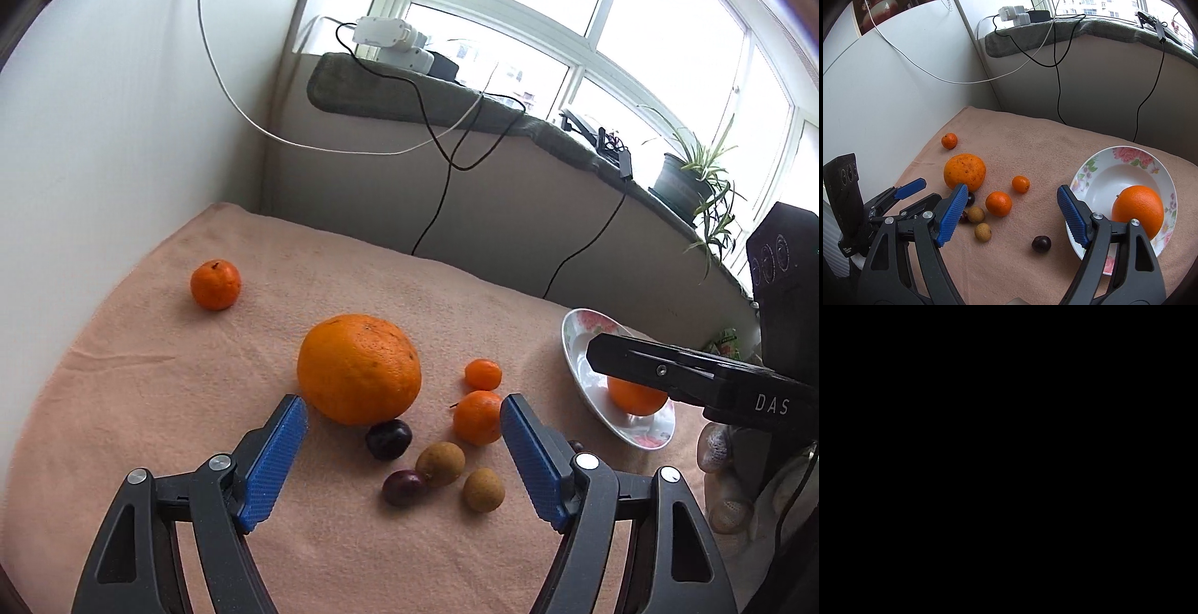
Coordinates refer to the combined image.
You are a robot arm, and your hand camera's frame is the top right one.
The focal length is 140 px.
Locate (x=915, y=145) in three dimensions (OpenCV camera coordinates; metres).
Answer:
(-0.267, -0.008, 0.340)

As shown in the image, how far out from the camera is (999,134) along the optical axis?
312mm

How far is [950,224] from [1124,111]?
0.42 m

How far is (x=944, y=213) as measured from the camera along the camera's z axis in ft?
0.24

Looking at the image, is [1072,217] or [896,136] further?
[896,136]

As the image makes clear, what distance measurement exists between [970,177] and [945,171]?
0.153 ft

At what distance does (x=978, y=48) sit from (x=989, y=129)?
306 mm

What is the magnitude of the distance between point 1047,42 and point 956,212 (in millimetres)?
372

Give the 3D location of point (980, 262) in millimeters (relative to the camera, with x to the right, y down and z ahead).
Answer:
(-44, 162, 154)

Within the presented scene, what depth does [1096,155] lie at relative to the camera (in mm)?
178

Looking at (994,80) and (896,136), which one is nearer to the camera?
(896,136)

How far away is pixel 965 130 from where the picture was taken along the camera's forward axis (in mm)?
363

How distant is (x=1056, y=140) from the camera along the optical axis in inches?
10.03

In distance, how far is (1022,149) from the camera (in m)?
0.27

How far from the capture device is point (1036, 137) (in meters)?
0.27

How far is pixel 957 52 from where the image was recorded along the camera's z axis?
352 millimetres

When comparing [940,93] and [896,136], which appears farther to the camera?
[940,93]
